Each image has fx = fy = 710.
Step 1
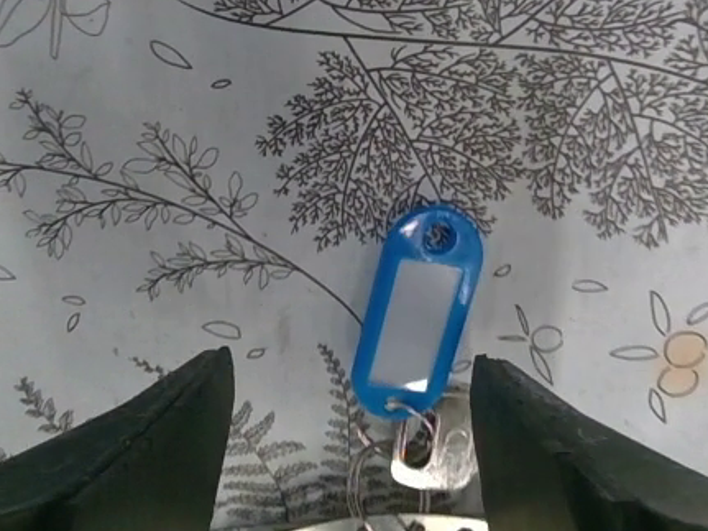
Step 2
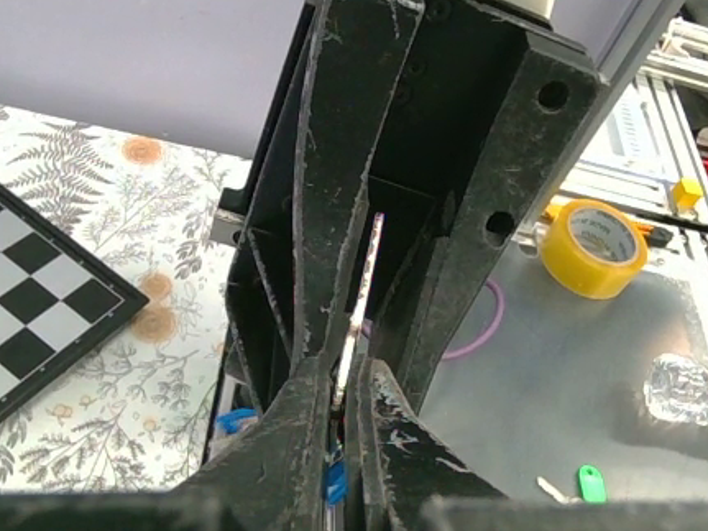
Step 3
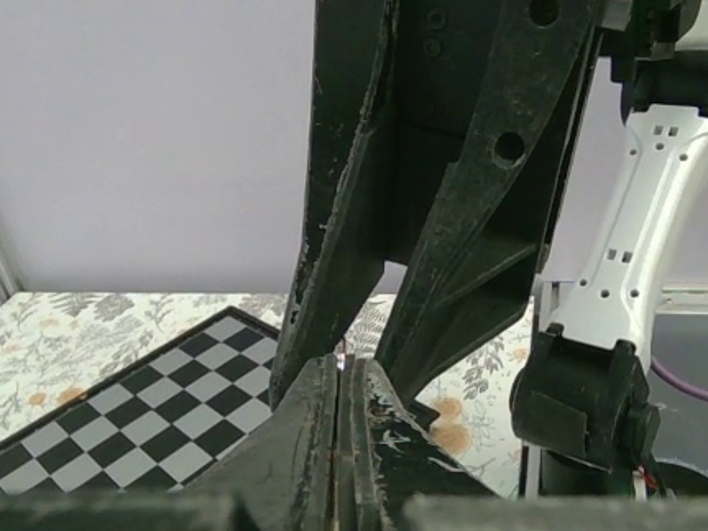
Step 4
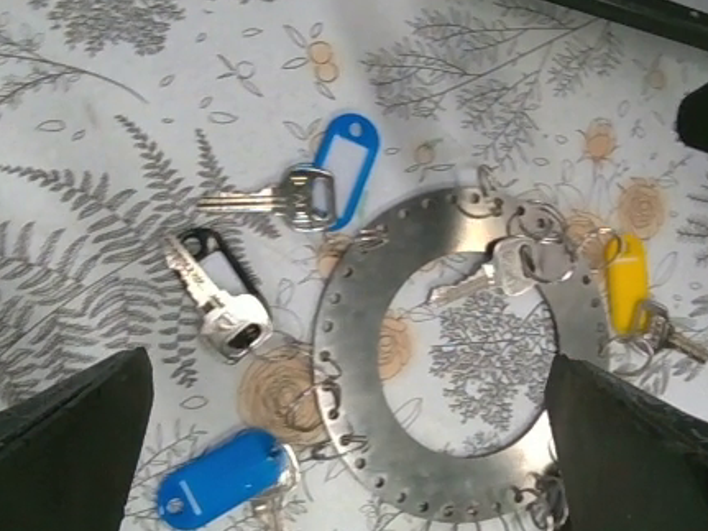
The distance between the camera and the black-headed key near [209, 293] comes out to 258 mm.
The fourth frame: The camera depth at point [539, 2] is 320 mm.
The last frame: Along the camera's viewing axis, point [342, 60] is 285 mm out.
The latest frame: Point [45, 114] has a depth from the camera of 246 mm.
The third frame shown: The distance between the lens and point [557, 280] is 789 mm.
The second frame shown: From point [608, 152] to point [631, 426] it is 417 mm.
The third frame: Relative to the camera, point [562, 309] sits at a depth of 470 mm.
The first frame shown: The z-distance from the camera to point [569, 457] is 89 mm.
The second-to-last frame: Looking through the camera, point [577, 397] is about 435 mm away.
